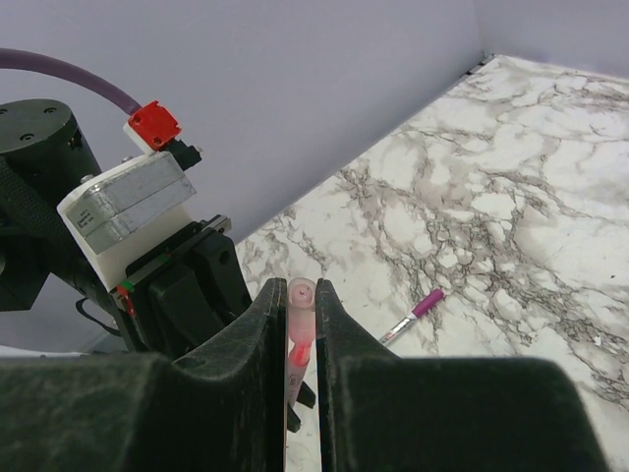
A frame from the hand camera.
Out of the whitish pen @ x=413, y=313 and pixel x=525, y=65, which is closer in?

whitish pen @ x=413, y=313

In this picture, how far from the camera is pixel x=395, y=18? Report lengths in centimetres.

64.4

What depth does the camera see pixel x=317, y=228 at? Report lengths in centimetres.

62.7

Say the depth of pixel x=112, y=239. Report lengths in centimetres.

16.3

